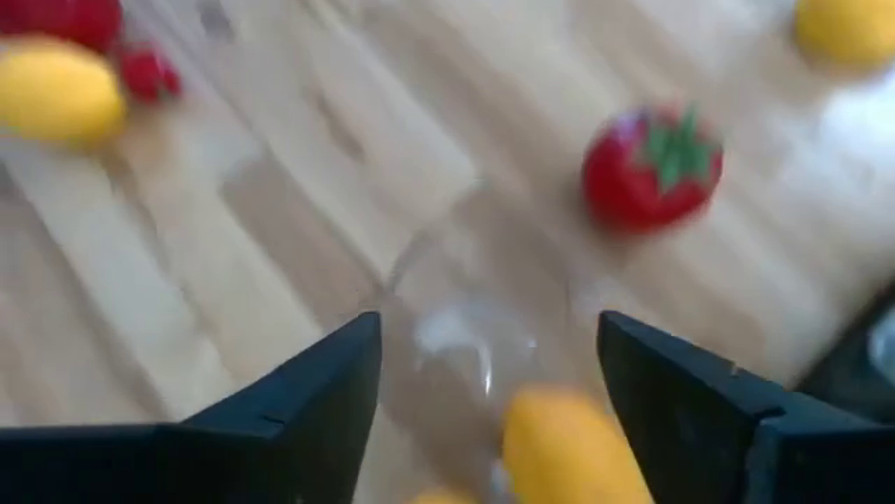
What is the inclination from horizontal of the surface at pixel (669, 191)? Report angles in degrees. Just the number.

34

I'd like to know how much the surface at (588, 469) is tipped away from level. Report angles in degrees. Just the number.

2

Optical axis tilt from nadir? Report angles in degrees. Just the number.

14

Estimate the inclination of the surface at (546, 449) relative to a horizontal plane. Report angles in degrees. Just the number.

26

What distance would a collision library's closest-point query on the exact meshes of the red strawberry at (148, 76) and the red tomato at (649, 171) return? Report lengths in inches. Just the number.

9.9

